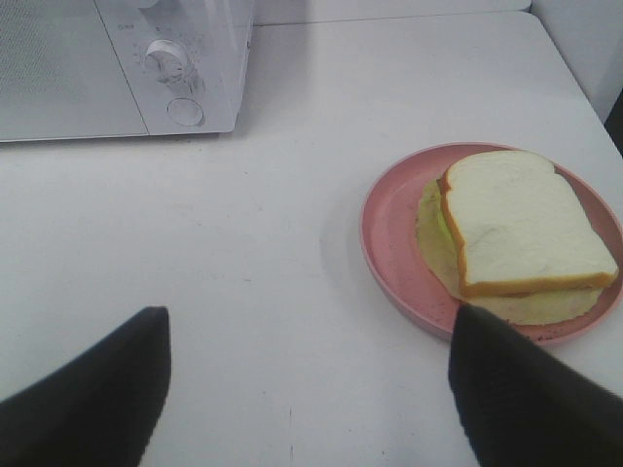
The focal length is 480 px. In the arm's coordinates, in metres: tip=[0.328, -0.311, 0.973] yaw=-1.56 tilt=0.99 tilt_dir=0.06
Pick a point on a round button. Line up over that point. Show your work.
Round button: at (185, 112)
Spot straight below the gripper: below the image
Error right in the image ≈ -0.136 m
Error up in the image ≈ 0.333 m
Image right, in the arm's axes = (cos(yaw), sin(yaw)) = (cos(-1.56), sin(-1.56)) = (0.011, -1.000)
Image up, in the arm's axes = (-sin(yaw), cos(yaw)) = (1.000, 0.011)
Move = error right × image right + error up × image up = -0.136 × (0.011, -1.000) + 0.333 × (1.000, 0.011) = (0.332, 0.140) m
Target = tip + move = (0.328, -0.311) + (0.332, 0.140) = (0.660, -0.171) m
Length of the move = √(0.332² + 0.140²) = 0.360 m
Lined up before moving (within 0.02 m)? 0.360 ≥ 0.02, so no
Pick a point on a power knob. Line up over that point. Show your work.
Power knob: at (167, 60)
Spot straight below the gripper: below the image
Error right in the image ≈ -0.132 m
Error up in the image ≈ 0.321 m
Image right, in the arm's axes = (cos(yaw), sin(yaw)) = (cos(-1.56), sin(-1.56)) = (0.011, -1.000)
Image up, in the arm's axes = (-sin(yaw), cos(yaw)) = (1.000, 0.011)
Move = error right × image right + error up × image up = -0.132 × (0.011, -1.000) + 0.321 × (1.000, 0.011) = (0.320, 0.136) m
Target = tip + move = (0.328, -0.311) + (0.320, 0.136) = (0.648, -0.175) m
Length of the move = √(0.320² + 0.136²) = 0.348 m
Lined up before moving (within 0.02 m)? 0.348 ≥ 0.02, so no
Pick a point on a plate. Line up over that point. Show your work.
Plate: at (401, 272)
Spot straight below the gripper: below the image
Error right in the image ≈ 0.065 m
Error up in the image ≈ 0.153 m
Image right, in the arm's axes = (cos(yaw), sin(yaw)) = (cos(-1.56), sin(-1.56)) = (0.011, -1.000)
Image up, in the arm's axes = (-sin(yaw), cos(yaw)) = (1.000, 0.011)
Move = error right × image right + error up × image up = 0.065 × (0.011, -1.000) + 0.153 × (1.000, 0.011) = (0.154, -0.063) m
Target = tip + move = (0.328, -0.311) + (0.154, -0.063) = (0.482, -0.374) m
Length of the move = √(0.154² + (-0.063)²) = 0.166 m
Lined up before moving (within 0.02 m)? 0.166 ≥ 0.02, so no
